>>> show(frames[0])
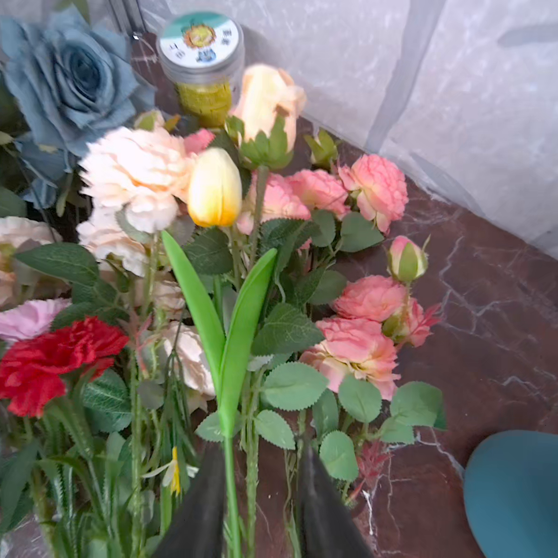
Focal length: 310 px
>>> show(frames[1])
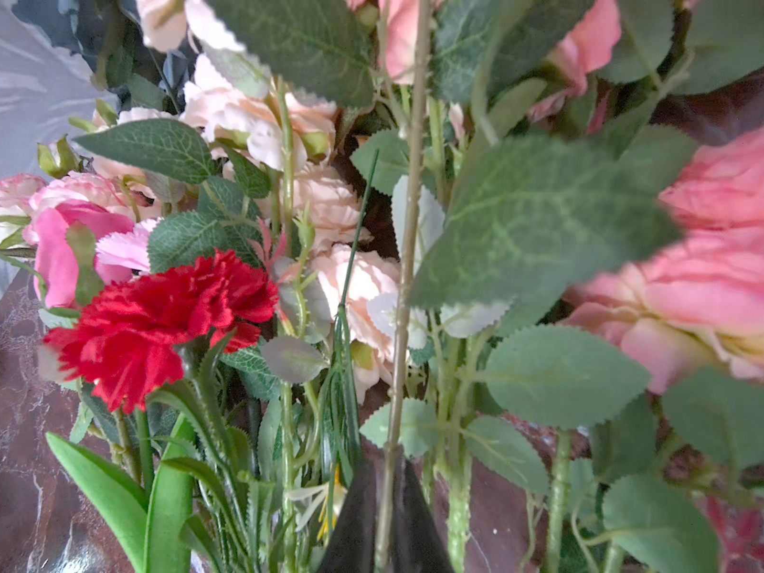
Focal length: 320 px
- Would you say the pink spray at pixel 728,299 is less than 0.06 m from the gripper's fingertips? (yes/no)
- No
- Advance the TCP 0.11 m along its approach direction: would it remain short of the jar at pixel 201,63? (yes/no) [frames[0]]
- Yes
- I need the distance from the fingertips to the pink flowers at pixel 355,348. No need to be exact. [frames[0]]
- Roughly 0.14 m
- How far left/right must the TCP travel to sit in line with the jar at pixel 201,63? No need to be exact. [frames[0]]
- 0.06 m to the left
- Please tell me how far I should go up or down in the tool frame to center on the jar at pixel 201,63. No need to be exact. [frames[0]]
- 0.13 m up
